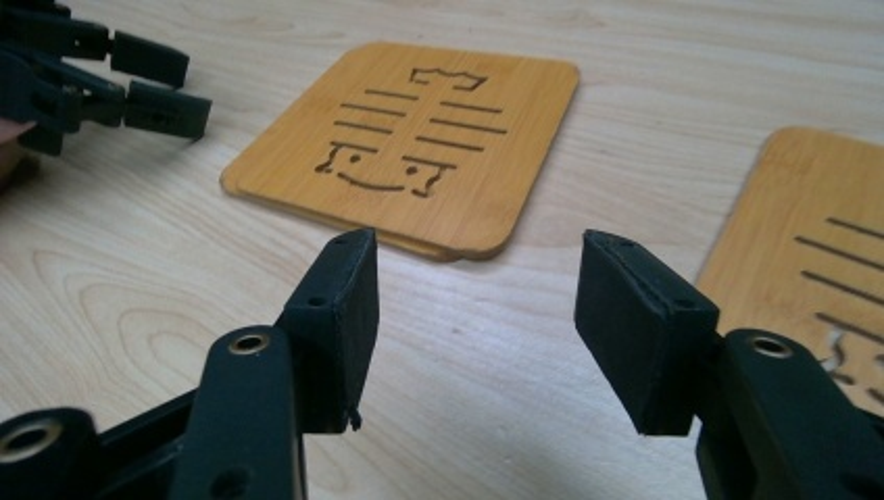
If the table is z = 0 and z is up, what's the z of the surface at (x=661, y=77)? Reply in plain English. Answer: It's 0.0 centimeters up.
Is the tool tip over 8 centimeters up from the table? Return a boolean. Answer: False
